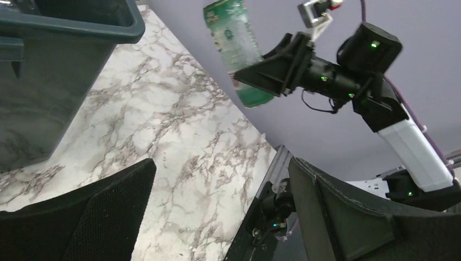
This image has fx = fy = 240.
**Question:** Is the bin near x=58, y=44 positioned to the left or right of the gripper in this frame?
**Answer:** Left.

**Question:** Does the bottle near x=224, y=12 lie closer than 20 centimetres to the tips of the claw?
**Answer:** no

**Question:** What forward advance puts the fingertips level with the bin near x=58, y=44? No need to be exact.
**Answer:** That'd be 9 centimetres.

